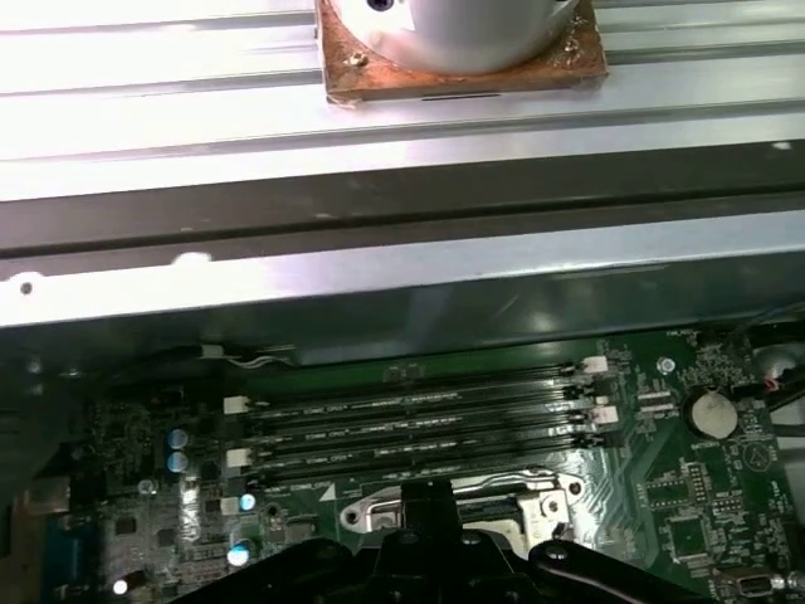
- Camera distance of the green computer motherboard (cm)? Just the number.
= 20.3
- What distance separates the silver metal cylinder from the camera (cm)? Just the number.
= 24.8
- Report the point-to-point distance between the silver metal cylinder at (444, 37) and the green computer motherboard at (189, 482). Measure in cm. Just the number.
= 23.8
